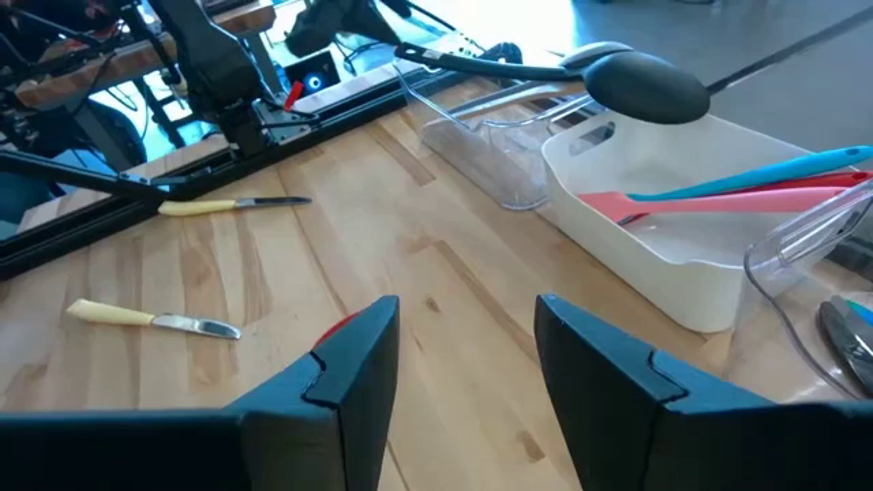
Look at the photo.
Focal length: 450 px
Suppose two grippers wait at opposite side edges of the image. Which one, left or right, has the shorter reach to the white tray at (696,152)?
Right
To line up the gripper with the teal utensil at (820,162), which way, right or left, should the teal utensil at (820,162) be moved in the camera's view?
Left
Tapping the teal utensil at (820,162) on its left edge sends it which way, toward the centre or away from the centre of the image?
Away from the centre
